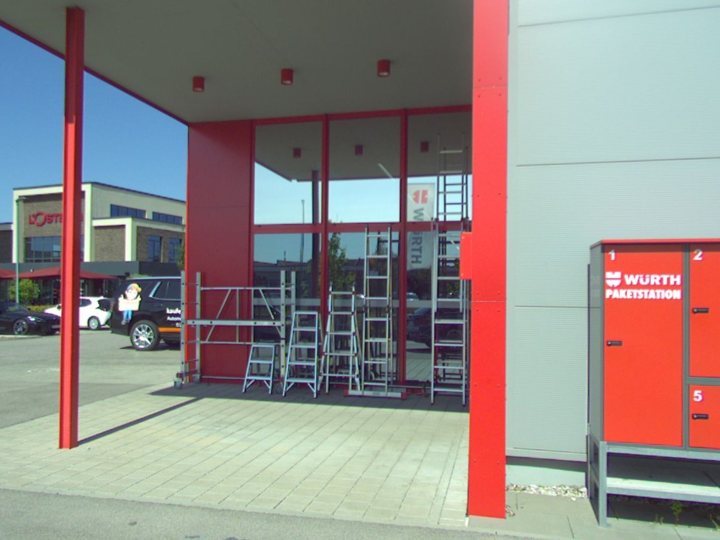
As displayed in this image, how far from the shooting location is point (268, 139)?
11.3m

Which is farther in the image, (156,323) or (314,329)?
(156,323)

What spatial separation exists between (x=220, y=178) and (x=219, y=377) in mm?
2988

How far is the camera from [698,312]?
390 cm

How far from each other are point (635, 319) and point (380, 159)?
9.49m

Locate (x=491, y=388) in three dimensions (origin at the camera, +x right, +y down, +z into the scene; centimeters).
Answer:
(193, 171, 986)

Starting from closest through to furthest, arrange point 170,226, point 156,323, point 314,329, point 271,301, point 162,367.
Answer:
point 314,329, point 271,301, point 162,367, point 156,323, point 170,226

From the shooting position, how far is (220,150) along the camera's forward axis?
10048 millimetres

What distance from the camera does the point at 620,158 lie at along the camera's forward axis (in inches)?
184

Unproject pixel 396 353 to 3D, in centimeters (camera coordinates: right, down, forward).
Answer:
(54, 125, 1006)

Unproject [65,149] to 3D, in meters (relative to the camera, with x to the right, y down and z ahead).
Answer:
(-2.74, -1.09, 5.89)

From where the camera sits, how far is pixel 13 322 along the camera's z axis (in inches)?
932

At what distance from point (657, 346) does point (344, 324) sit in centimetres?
625

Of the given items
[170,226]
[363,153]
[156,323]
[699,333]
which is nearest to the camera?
[699,333]

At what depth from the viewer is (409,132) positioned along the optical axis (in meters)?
11.0

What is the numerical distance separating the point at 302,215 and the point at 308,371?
227 cm

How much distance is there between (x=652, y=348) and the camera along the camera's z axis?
157 inches

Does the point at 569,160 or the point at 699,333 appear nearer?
the point at 699,333

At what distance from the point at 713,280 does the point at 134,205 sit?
50.0 metres

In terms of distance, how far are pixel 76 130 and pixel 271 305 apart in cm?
453

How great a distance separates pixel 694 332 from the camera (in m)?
3.94

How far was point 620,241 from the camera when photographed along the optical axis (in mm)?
4315
